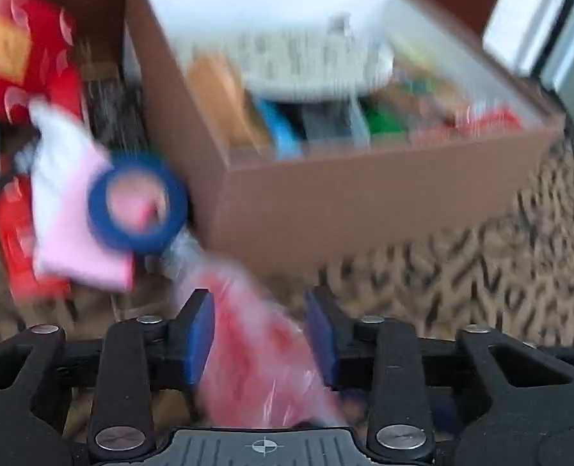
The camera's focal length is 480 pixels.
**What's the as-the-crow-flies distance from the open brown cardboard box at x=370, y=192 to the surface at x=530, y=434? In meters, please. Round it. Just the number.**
0.23

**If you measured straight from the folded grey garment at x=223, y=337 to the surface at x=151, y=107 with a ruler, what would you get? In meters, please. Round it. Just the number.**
Not in this picture

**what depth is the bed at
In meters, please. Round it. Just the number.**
Not in view

